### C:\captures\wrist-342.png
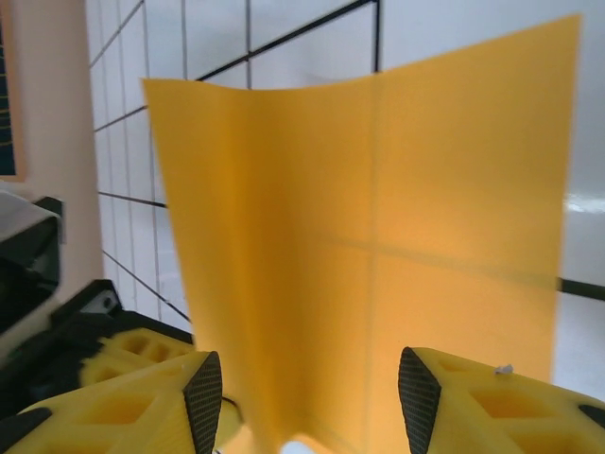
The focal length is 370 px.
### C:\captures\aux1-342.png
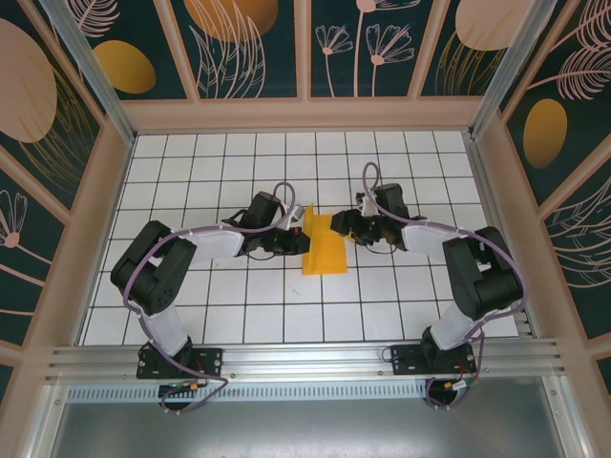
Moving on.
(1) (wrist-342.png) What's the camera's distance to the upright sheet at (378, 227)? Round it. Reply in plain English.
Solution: The camera sees the upright sheet at (378, 227) at a depth of 6 inches.
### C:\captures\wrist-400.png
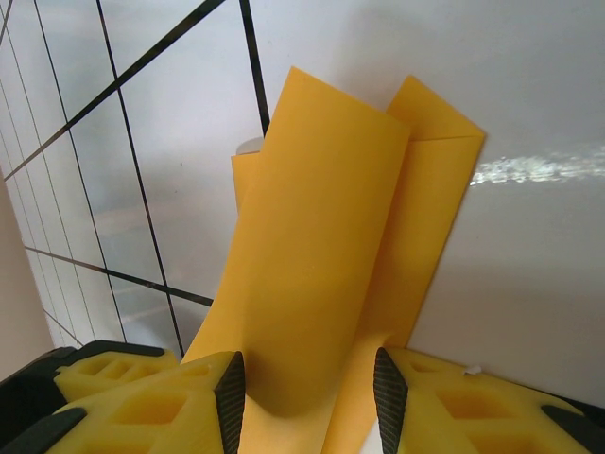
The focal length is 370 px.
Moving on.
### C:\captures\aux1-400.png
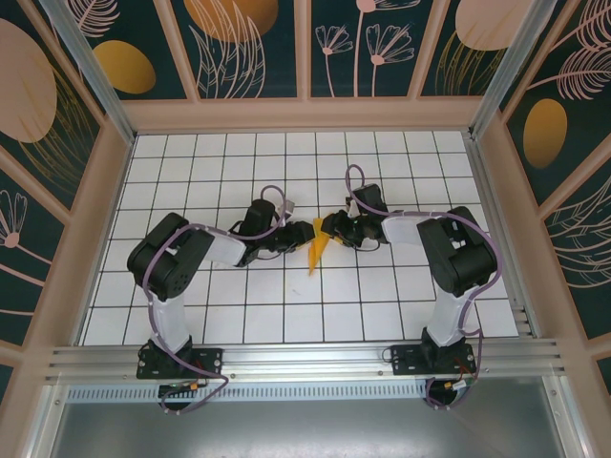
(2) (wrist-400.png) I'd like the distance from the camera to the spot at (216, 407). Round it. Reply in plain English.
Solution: The z-distance from the camera to the spot at (216, 407) is 3 inches.
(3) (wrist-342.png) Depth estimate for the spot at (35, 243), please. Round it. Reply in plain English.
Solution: From the lens, the spot at (35, 243) is about 6 inches away.
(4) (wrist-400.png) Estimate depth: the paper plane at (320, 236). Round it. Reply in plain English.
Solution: The distance between the lens and the paper plane at (320, 236) is 3 inches.
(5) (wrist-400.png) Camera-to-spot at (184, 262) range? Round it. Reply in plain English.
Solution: The camera is separated from the spot at (184, 262) by 6 inches.
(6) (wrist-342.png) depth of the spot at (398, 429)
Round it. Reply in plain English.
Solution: From where the picture was taken, the spot at (398, 429) is about 6 inches away.
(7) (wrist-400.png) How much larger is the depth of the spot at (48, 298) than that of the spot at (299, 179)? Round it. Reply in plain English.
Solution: The spot at (48, 298) sits deeper in the scene than the spot at (299, 179), by 17 inches.
